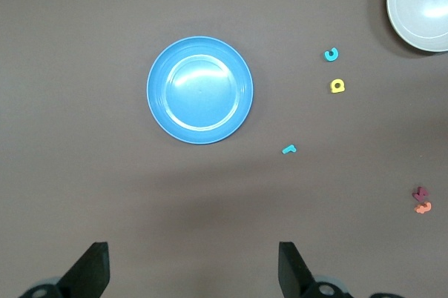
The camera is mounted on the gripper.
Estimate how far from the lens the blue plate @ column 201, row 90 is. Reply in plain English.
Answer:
Roughly 21.5 inches.
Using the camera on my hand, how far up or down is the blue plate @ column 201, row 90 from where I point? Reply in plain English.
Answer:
Should be 4.8 inches up.
